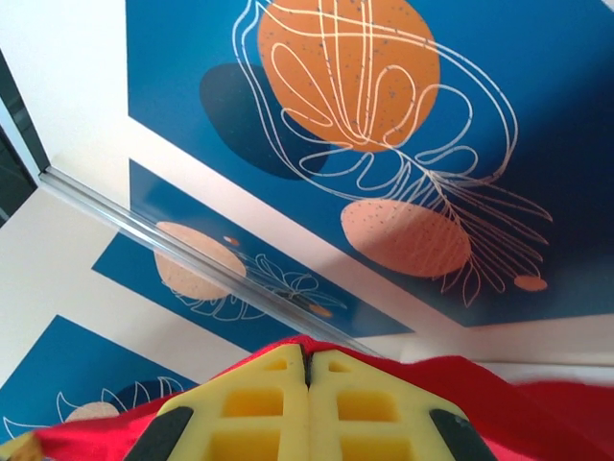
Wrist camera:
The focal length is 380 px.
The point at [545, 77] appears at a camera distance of 25cm.
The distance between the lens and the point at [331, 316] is 88cm.
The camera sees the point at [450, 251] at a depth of 46cm.
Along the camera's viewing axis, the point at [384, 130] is 34cm out.
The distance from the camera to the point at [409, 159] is 36cm.
